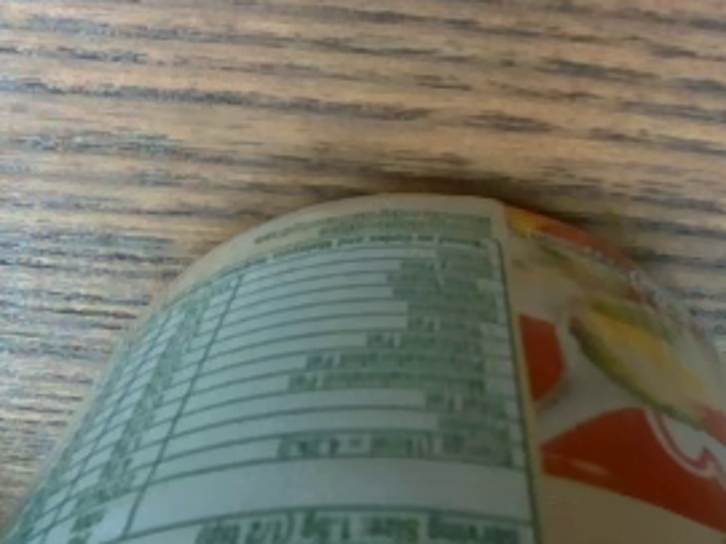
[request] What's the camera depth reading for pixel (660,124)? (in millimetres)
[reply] around 79 mm
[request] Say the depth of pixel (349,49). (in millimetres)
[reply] around 79 mm
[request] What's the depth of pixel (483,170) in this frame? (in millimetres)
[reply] around 82 mm
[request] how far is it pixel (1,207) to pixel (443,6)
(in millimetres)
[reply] around 48 mm
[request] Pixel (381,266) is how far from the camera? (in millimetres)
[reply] around 74 mm
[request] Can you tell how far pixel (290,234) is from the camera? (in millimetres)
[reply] around 83 mm
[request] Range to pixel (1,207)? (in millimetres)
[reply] around 90 mm
